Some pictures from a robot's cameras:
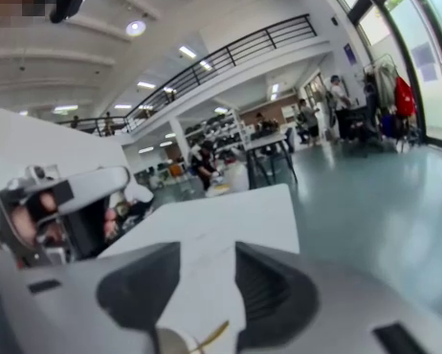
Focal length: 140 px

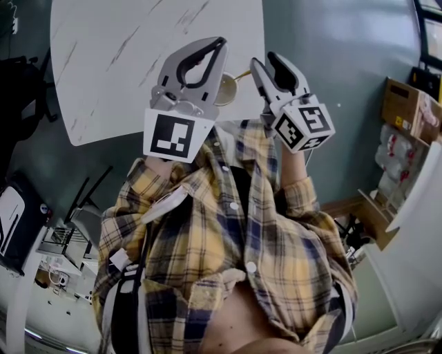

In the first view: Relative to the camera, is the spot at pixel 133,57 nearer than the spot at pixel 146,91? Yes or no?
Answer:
yes
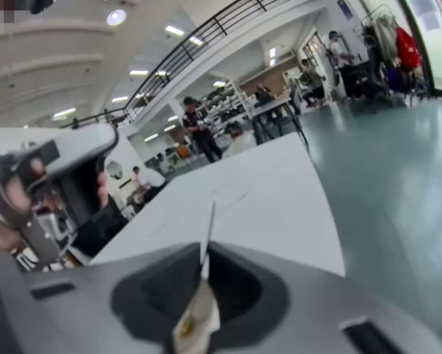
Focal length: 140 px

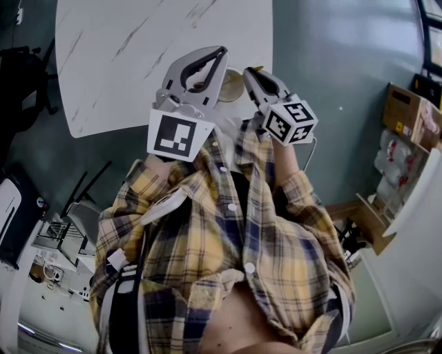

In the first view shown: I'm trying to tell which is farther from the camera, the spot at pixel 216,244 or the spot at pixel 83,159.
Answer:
spot at pixel 83,159
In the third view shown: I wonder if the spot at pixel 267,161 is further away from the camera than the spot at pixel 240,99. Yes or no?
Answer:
no
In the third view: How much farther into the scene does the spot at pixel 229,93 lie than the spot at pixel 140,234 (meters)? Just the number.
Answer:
3.40
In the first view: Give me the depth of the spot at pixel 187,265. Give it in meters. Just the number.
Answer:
0.32
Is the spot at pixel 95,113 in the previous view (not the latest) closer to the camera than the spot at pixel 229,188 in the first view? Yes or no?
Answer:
no
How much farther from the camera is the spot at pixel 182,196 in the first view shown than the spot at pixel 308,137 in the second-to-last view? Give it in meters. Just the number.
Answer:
1.65
